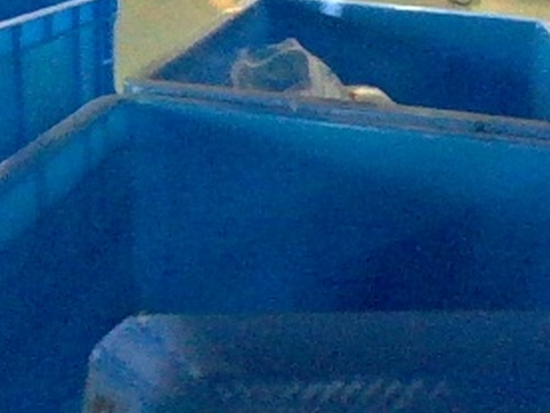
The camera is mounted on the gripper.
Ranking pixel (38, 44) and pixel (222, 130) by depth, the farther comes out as pixel (38, 44).
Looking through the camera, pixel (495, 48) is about 91.7 cm away.
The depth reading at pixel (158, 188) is 53.2 cm.
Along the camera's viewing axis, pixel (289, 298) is 54.3 cm out.
